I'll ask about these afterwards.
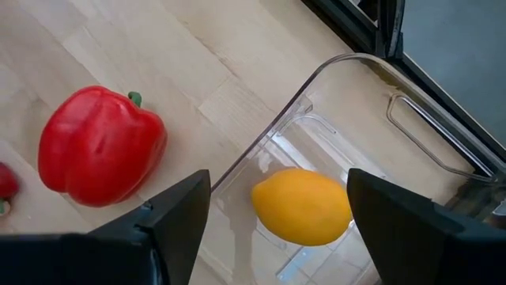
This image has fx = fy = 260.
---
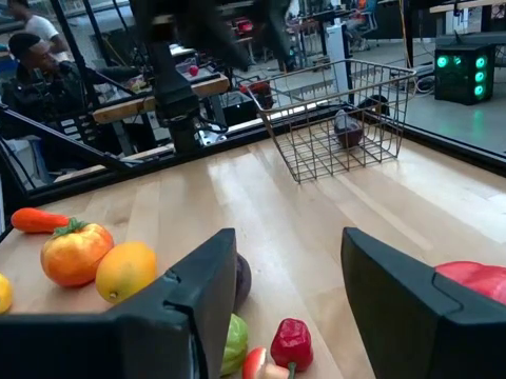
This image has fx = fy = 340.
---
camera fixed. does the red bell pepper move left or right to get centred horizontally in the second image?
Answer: left
